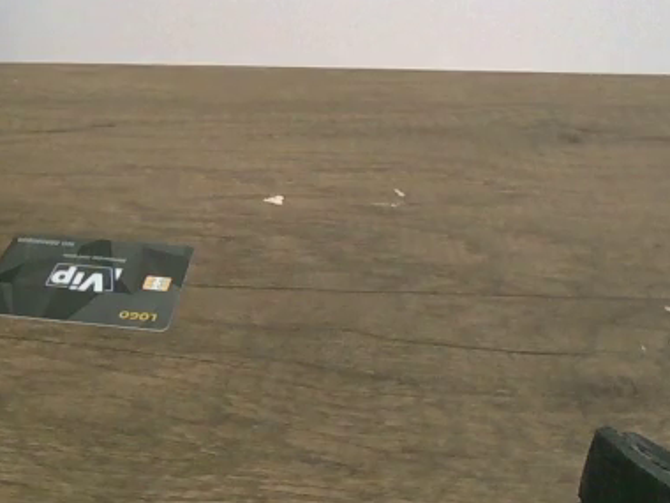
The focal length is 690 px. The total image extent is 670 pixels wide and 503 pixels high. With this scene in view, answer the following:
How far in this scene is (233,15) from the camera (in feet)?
1.478

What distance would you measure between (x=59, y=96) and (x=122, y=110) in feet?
0.164

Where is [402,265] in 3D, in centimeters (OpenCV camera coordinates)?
(2.9, 0.6, 30.9)

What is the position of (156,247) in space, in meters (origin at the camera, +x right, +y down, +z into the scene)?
(-0.082, -0.002, 0.309)

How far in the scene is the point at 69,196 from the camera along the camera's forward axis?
338 millimetres

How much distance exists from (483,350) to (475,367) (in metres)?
0.010

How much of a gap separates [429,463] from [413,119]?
24.2cm

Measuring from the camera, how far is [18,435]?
0.225 meters

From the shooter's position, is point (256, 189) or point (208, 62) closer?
point (256, 189)

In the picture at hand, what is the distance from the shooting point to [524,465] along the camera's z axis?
0.759 ft

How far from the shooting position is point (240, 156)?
376 millimetres

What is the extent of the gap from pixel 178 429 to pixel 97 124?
234 mm

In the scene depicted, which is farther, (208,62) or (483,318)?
(208,62)

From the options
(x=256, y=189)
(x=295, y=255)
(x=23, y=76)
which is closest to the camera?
(x=295, y=255)

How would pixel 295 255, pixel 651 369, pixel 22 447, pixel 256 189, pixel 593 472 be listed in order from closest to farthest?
pixel 593 472 → pixel 22 447 → pixel 651 369 → pixel 295 255 → pixel 256 189

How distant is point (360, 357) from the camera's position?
0.264 metres

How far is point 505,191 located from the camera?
36.1 cm

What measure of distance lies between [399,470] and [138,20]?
0.353m

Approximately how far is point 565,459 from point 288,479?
0.295 ft

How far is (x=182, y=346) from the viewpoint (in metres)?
0.262

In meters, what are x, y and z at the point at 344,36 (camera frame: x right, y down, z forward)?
(0.006, -0.144, 0.462)

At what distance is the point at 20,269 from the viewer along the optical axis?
11.51 inches

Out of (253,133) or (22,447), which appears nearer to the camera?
(22,447)
